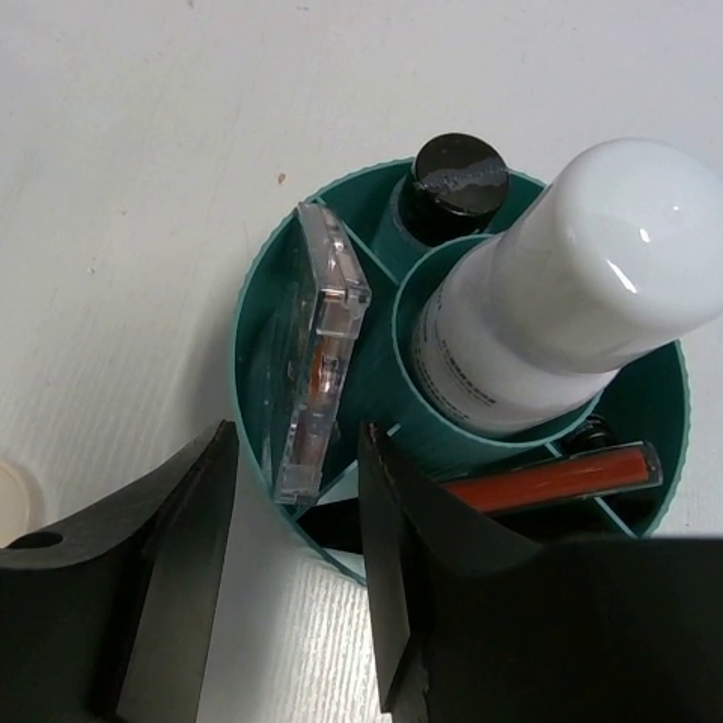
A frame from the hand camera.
1. How far are the gripper fingertips from the small black-capped bottle seen at x=452, y=192?
0.084 metres
2. What is the lateral distance, with direction, from the gripper tips to the white bottle seen at x=627, y=255?
right: 0.055 metres
